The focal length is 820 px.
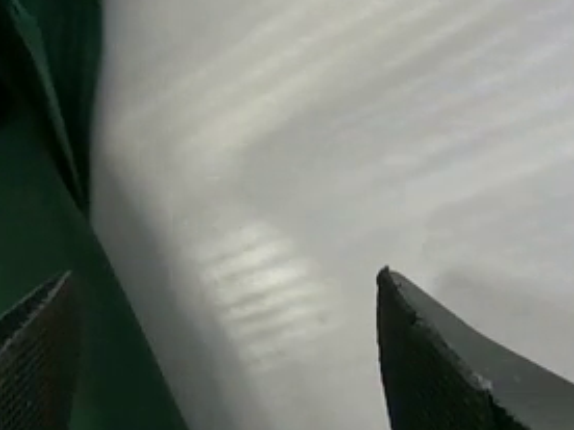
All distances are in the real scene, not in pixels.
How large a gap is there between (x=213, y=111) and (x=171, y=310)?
0.050 metres

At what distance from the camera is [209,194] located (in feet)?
0.601

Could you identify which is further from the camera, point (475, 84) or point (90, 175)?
point (90, 175)

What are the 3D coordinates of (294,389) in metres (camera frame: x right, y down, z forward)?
(0.001, 0.040, 0.187)

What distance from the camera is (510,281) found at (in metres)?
0.164

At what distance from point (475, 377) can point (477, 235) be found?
0.229 ft

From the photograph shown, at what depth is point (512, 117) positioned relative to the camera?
15.6cm

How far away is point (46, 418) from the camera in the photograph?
0.120 meters

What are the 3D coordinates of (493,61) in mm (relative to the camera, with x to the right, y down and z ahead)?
(39, -29, 155)

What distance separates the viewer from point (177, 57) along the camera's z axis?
17.8 cm

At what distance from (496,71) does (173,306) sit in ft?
0.298

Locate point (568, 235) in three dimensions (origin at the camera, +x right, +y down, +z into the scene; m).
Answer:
(0.053, 0.004, 0.158)

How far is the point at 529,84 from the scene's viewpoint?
0.505 ft

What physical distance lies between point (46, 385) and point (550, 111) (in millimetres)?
102

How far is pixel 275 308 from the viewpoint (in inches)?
7.25

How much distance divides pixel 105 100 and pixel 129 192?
0.88 inches

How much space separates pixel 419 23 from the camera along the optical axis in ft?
0.519

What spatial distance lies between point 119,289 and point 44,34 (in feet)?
0.206

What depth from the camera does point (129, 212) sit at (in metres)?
0.192
